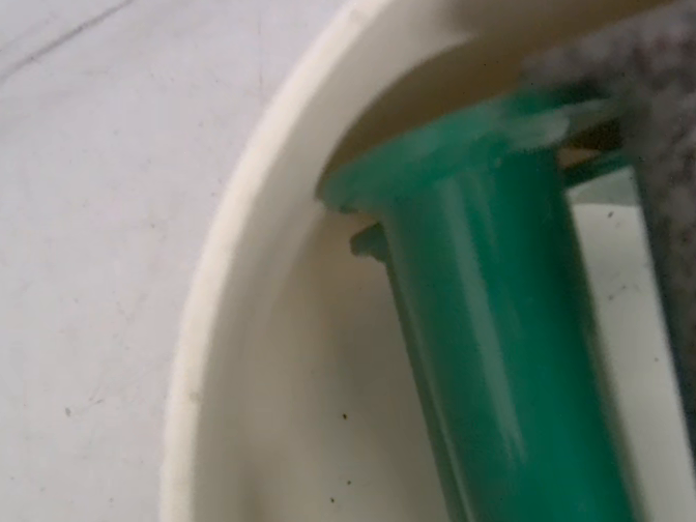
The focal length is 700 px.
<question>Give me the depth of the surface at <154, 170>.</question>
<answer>Approximately 128 millimetres.</answer>
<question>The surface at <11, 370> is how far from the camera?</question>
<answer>Approximately 122 millimetres.</answer>
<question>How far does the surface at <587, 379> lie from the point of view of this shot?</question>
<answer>Approximately 76 millimetres.</answer>
